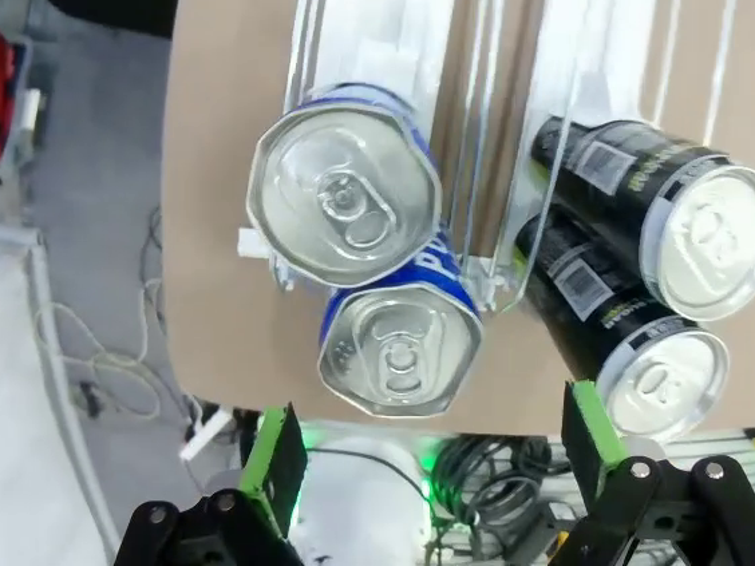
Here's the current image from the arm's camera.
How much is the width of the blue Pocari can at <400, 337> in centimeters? 5.3
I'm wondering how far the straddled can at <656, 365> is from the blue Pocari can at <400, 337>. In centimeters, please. 9.0
